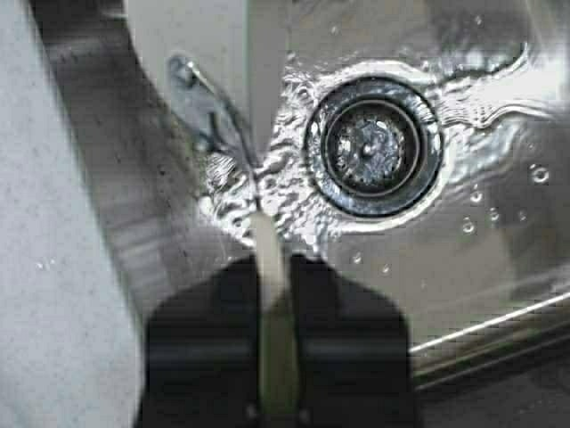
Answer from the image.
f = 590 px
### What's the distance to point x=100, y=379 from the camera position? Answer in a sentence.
Point x=100, y=379 sits about 28.5cm away.

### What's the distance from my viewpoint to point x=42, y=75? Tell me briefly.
Approximately 28.7cm.

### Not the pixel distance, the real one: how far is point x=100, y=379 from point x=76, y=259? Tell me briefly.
roughly 5.9cm

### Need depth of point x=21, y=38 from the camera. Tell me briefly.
Close to 28.8cm.

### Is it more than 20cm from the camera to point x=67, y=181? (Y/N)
Y

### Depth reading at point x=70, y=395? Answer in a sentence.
The depth is 28.6cm.

